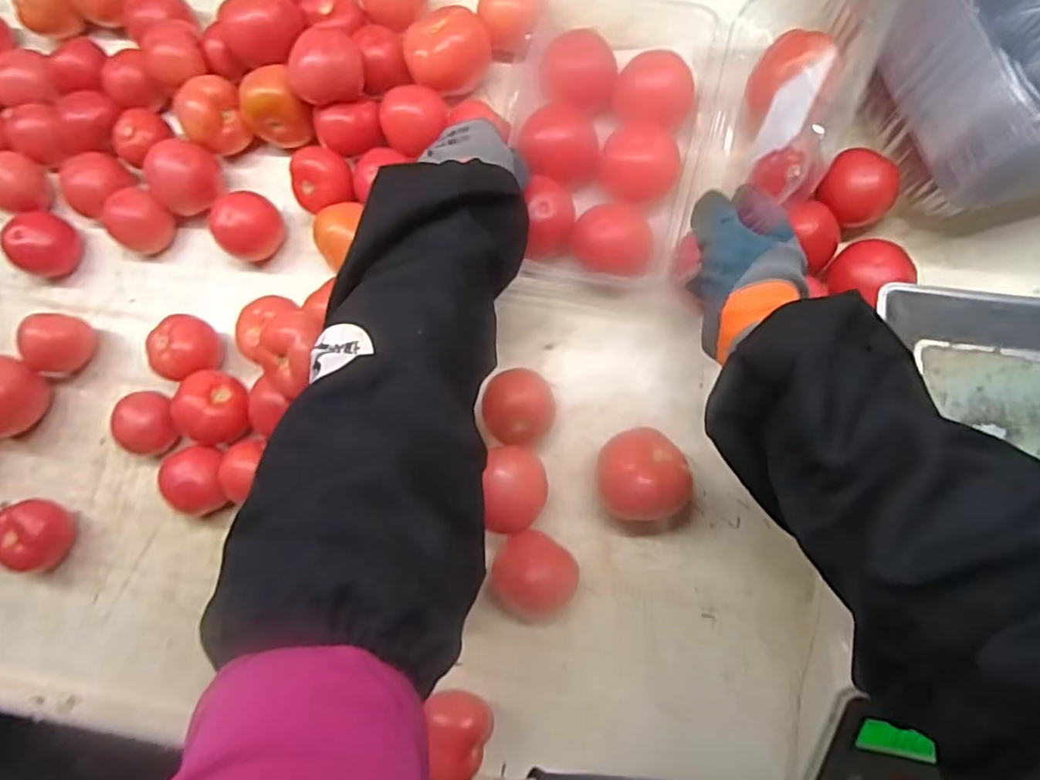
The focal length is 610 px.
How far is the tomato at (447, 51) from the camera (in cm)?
57.9
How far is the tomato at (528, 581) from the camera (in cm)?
50.1
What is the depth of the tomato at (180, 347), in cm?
57.8
